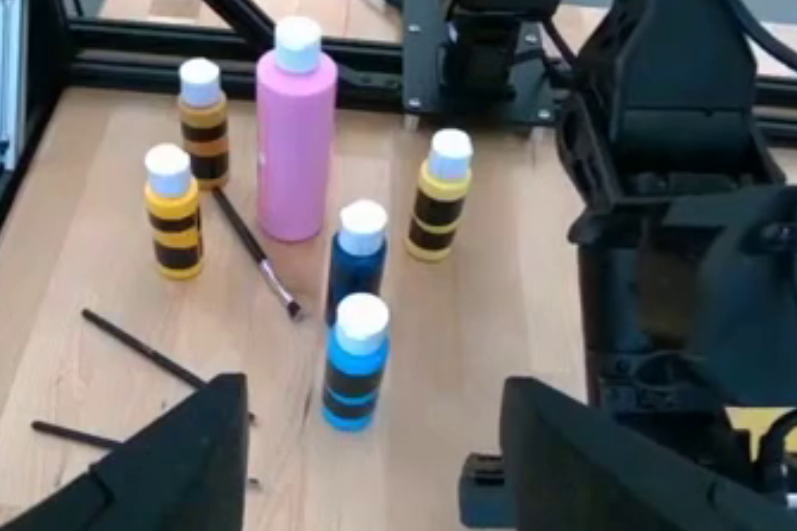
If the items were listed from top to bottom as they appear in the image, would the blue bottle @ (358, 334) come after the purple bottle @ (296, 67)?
Yes
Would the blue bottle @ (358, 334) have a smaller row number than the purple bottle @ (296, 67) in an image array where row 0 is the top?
No
